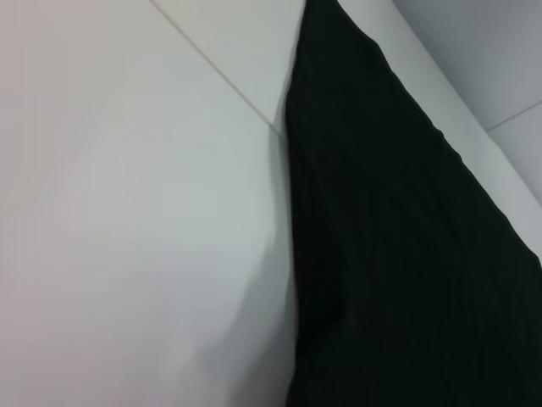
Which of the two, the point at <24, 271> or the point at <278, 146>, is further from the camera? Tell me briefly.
Probably the point at <278, 146>.
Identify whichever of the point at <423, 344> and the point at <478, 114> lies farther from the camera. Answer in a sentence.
That would be the point at <478, 114>.
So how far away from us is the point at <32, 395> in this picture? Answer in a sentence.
Its depth is about 5.8 inches.
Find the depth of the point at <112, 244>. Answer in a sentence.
It's roughly 7.5 inches from the lens.
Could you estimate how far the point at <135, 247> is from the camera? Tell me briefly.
Roughly 7.8 inches from the viewpoint.
